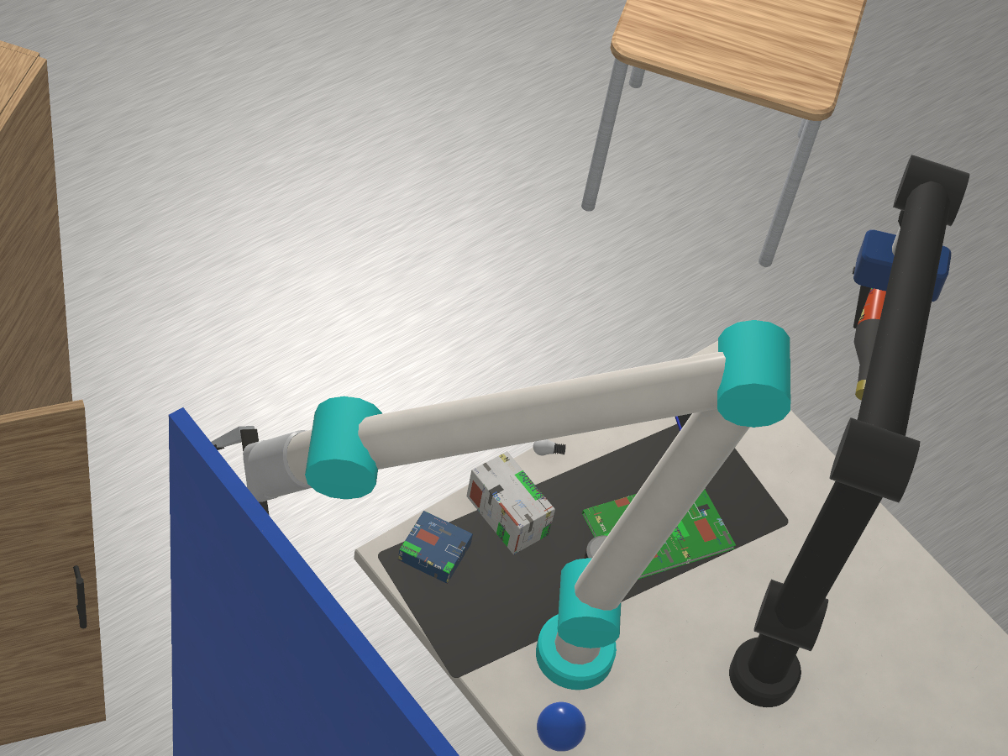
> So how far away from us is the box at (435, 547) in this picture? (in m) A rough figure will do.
3.0 m
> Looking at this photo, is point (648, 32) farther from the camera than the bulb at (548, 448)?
yes
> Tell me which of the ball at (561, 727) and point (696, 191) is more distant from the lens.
point (696, 191)
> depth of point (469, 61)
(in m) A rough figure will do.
4.5 m
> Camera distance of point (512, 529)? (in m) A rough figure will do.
3.0 m
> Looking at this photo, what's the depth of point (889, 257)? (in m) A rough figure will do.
2.9 m
